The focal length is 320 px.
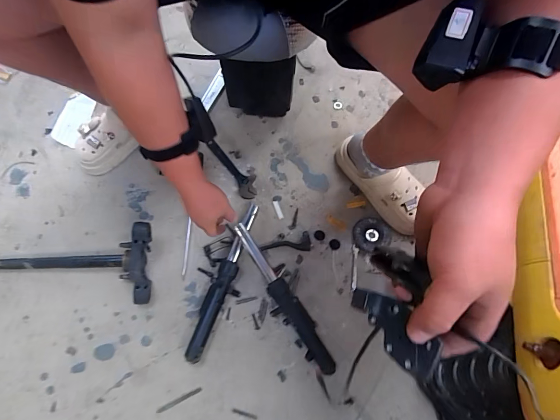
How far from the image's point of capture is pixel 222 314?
2.295ft

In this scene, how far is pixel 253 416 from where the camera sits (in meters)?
0.65

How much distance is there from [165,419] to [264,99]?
2.368ft

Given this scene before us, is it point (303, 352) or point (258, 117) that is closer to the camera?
point (303, 352)

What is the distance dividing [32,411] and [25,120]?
27.13 inches

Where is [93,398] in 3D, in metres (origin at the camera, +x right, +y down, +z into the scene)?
(-0.378, 0.380, 0.633)

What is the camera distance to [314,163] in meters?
0.83

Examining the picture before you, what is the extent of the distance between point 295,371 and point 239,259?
0.856 feet

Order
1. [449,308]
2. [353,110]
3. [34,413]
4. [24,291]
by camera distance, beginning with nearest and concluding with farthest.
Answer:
[449,308] < [34,413] < [24,291] < [353,110]

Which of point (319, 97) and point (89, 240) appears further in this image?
point (319, 97)

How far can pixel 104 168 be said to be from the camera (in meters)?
0.78

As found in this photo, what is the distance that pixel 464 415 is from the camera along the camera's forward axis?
589 millimetres

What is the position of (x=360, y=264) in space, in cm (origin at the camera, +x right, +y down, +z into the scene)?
(18.2, 12.3, 75.1)

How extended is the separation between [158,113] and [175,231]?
0.39 m

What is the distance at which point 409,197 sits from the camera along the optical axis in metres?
0.74

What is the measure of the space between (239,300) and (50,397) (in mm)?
421

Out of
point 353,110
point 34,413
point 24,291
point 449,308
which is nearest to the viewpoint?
point 449,308

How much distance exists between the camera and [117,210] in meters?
0.75

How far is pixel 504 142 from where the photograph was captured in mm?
242

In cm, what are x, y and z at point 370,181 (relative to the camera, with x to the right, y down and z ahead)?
(20.8, -6.7, 76.6)

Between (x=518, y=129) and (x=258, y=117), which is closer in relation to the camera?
(x=518, y=129)

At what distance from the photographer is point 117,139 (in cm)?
75.0

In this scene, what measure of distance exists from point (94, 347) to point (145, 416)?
0.18m
